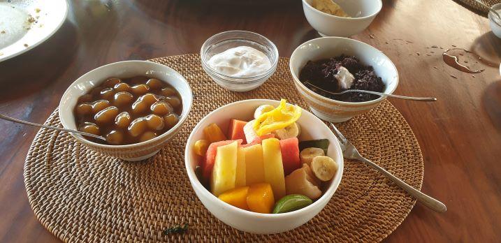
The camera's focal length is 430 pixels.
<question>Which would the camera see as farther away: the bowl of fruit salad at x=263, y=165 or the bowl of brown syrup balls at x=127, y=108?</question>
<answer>the bowl of brown syrup balls</answer>
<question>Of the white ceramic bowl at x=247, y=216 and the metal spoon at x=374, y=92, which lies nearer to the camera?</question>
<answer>the white ceramic bowl</answer>
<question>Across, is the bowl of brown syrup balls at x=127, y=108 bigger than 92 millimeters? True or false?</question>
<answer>true</answer>
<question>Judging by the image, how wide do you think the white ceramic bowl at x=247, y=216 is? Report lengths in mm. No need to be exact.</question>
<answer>128 millimeters</answer>
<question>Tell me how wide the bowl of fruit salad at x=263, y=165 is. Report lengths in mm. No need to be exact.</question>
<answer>138 millimeters</answer>
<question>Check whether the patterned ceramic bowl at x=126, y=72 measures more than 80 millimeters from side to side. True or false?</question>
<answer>true</answer>
